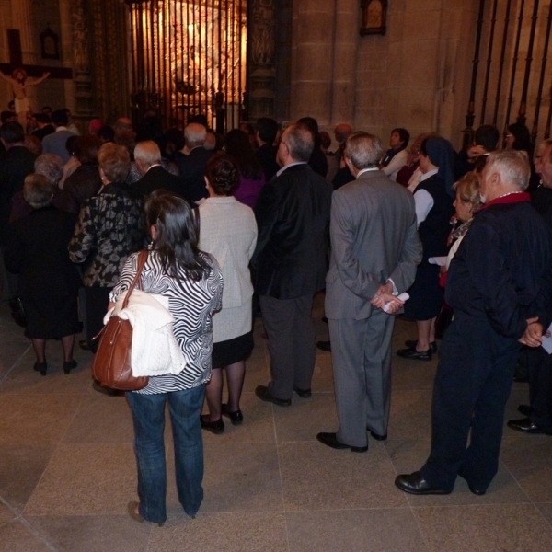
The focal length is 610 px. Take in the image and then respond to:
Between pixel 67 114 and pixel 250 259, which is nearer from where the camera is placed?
pixel 250 259

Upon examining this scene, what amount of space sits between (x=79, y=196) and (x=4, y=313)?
2116 mm

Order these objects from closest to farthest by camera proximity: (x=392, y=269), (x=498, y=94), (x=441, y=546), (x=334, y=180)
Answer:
(x=441, y=546) < (x=392, y=269) < (x=334, y=180) < (x=498, y=94)

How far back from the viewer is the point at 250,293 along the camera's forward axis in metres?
3.73

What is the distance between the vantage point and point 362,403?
3732 mm

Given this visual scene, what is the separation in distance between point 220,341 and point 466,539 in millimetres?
1713

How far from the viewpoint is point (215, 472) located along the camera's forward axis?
3.62m

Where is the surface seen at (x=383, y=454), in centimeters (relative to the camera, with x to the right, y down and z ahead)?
(67, 112, 385)

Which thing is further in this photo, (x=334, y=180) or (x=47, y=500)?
(x=334, y=180)

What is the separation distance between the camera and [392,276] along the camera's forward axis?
359 centimetres

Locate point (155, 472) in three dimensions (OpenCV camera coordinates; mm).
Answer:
(-584, 948, 2949)

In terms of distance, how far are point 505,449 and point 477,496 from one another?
653 mm

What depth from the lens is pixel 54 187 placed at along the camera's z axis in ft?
16.7

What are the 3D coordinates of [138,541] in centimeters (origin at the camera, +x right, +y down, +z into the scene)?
(-68, 131, 302)

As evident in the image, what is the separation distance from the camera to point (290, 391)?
14.5 ft

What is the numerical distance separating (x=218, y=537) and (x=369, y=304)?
1.49 m

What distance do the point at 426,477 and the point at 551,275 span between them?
1295mm

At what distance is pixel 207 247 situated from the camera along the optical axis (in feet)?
11.5

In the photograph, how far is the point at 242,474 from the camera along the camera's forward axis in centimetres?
361

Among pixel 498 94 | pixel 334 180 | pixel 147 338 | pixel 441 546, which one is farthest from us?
pixel 498 94

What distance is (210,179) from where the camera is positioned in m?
3.55

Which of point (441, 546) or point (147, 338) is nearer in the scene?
point (147, 338)

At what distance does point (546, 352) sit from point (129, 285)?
2854 mm
